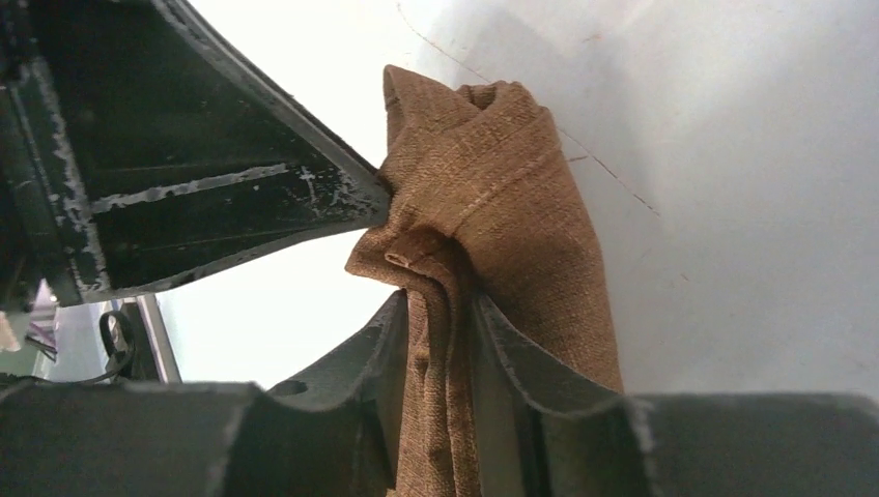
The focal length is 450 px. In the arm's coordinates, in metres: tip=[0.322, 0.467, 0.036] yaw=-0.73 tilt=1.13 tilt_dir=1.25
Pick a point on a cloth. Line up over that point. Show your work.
Cloth: pixel (486, 228)
Where the gripper would land: (473, 298)
Offset right in the picture: about 0.027 m
Offset up in the picture: about 0.020 m
Picture right, in the arm's axes = (cos(yaw), sin(yaw)) = (cos(-0.73), sin(-0.73)) = (0.745, -0.667)
Picture up, in the arm's axes = (-sin(yaw), cos(yaw)) = (0.667, 0.745)
Move = offset right * picture right + offset up * picture up = 0.027 * (0.745, -0.667) + 0.020 * (0.667, 0.745) = (0.033, -0.003) m
Goal = tip + move = (0.322, 0.467) + (0.033, -0.003) = (0.355, 0.464) m
Distance to move = sqrt(0.033^2 + (-0.003)^2) = 0.033 m
Lined up already (within 0.02 m)? 0.033 >= 0.02, so no
